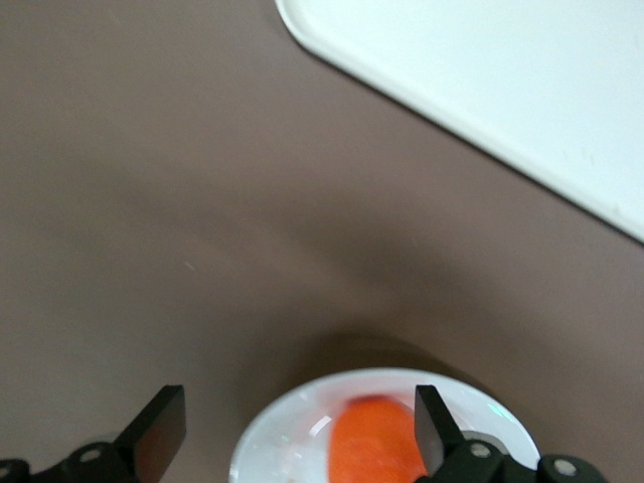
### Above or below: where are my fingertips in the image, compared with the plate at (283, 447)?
Above

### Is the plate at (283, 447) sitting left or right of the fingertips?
Left

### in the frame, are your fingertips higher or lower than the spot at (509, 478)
Higher

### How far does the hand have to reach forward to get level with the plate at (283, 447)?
107 mm

